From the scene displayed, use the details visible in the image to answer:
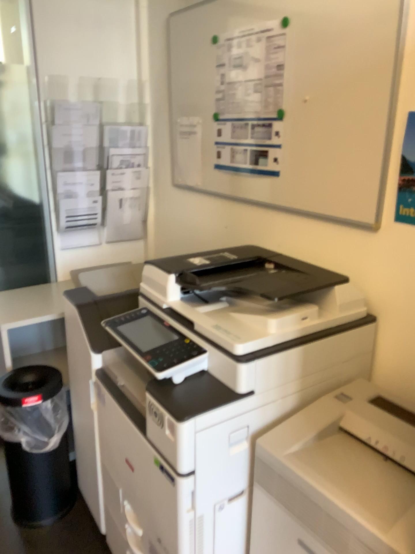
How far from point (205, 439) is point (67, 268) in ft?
4.94

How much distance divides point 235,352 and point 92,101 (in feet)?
5.31

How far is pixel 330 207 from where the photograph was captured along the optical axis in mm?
1459

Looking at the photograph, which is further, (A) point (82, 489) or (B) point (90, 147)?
(B) point (90, 147)

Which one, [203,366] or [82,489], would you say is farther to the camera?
[82,489]

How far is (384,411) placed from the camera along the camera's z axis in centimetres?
119

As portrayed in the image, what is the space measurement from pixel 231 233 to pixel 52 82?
1.11 meters

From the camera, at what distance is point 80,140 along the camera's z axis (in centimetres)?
216

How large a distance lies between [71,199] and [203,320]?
50.1 inches

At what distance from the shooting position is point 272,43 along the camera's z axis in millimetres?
1546

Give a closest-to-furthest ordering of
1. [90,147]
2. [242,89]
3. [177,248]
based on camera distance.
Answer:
[242,89] < [90,147] < [177,248]

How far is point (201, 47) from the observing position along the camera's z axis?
6.29 feet

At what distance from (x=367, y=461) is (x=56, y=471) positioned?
134 centimetres

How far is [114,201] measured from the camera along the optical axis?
93.7 inches

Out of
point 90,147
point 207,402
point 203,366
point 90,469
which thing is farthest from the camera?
point 90,147

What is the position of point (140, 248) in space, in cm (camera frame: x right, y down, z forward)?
(-37, -12, 257)

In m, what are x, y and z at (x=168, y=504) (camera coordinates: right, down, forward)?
(-0.10, 0.59, 1.16)

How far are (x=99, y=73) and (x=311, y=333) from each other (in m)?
1.70

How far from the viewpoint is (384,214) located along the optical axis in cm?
130

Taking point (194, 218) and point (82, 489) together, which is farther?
point (194, 218)

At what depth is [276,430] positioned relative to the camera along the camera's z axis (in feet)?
3.74

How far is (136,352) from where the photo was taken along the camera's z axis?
152 centimetres

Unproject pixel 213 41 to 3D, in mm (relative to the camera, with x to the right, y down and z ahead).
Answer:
(30, -919, 1828)
